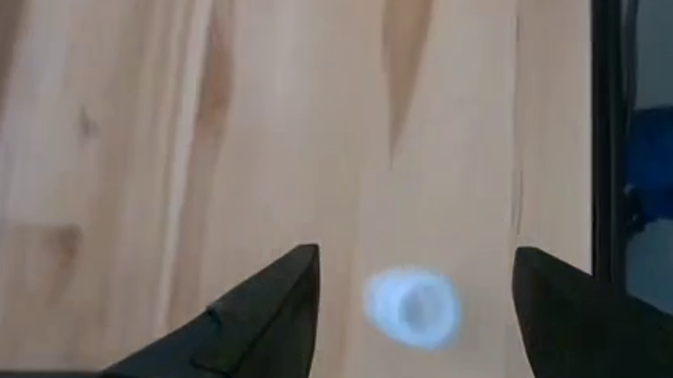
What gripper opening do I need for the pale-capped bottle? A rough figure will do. roughly 5 cm
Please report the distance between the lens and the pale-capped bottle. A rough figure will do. roughly 28 cm
